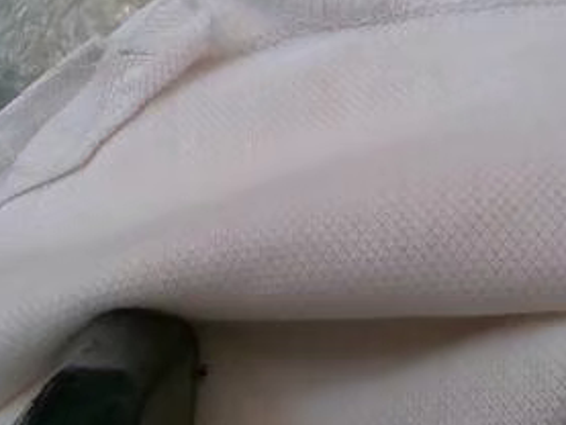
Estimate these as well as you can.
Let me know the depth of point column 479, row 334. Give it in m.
0.083 meters
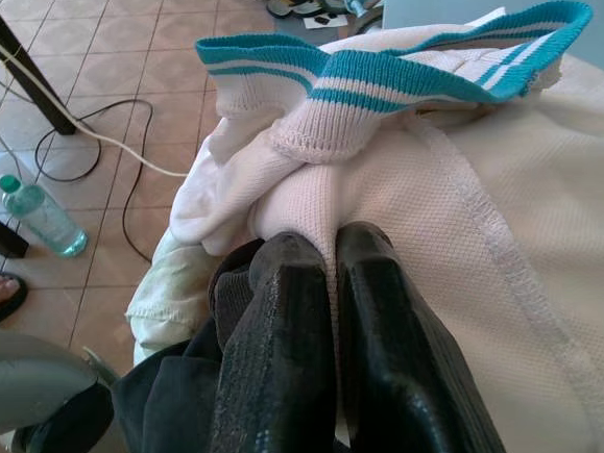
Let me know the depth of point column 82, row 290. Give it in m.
0.878 meters
